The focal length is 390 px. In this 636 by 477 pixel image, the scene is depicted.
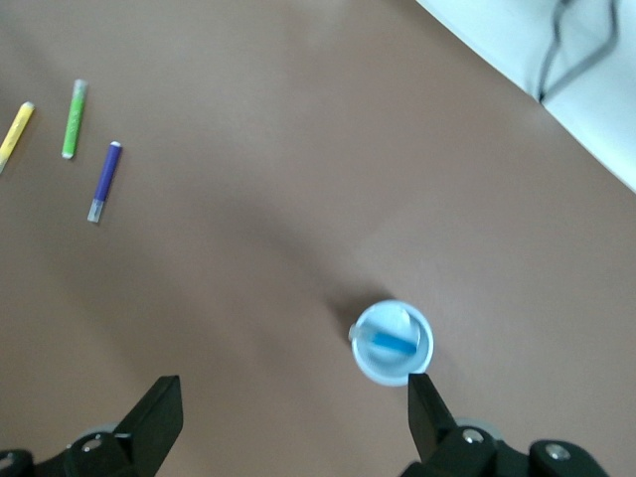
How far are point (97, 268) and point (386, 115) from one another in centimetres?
50.1

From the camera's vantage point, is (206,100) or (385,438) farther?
(206,100)

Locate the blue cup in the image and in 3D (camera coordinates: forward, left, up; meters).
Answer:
(383,371), at (0.459, -0.075, -0.157)

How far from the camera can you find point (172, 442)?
5.39 inches

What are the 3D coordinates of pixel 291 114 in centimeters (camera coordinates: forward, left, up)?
(57.8, 4.3, 18.9)

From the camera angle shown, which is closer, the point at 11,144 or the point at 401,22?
the point at 401,22

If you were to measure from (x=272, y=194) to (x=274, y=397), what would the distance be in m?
0.291

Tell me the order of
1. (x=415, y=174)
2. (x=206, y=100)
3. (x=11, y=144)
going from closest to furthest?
1. (x=415, y=174)
2. (x=206, y=100)
3. (x=11, y=144)

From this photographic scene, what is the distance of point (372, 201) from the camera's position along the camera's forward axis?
1.789 ft

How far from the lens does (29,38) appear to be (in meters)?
0.670

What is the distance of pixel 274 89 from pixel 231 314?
0.345 metres

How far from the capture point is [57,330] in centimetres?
60.0

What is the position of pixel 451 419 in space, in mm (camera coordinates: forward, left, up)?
(114, -39, -54)

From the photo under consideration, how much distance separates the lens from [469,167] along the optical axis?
52.9cm

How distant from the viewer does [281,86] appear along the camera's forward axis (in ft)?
1.923

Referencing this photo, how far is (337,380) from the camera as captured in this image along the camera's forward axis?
52.6cm

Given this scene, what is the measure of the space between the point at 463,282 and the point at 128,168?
536mm

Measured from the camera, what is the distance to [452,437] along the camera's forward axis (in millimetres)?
104
